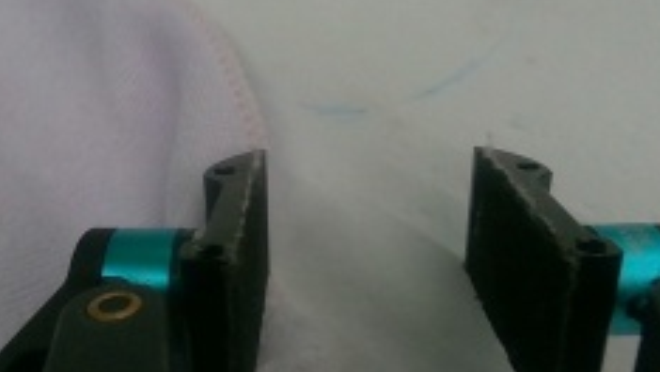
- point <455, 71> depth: 12.8 cm
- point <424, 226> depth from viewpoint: 11.3 cm
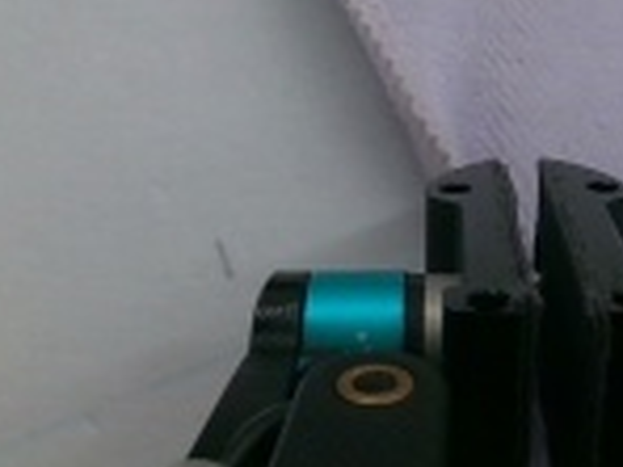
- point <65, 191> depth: 12.3 cm
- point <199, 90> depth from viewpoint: 13.0 cm
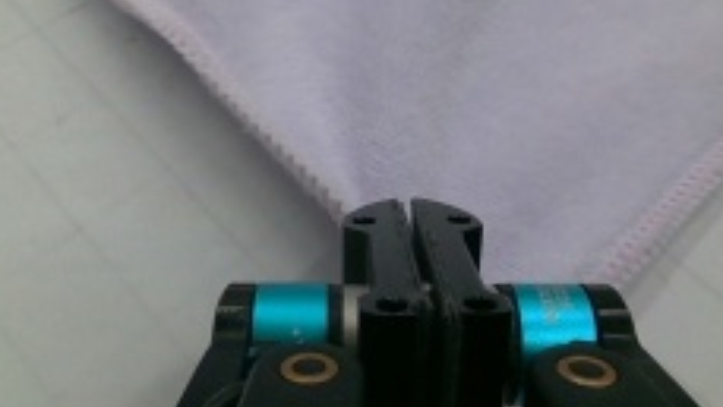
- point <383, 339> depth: 7.6 cm
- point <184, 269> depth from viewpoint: 12.1 cm
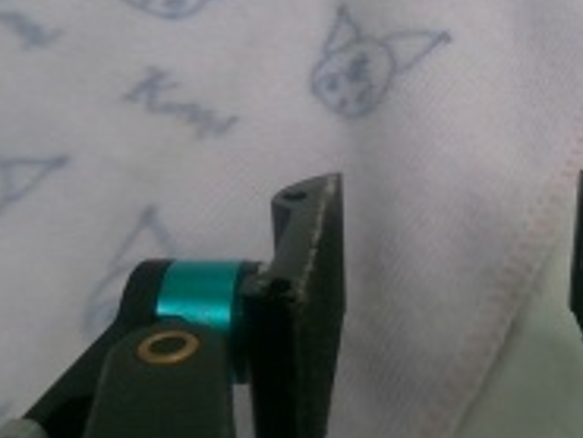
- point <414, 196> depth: 12.4 cm
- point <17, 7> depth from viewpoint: 16.6 cm
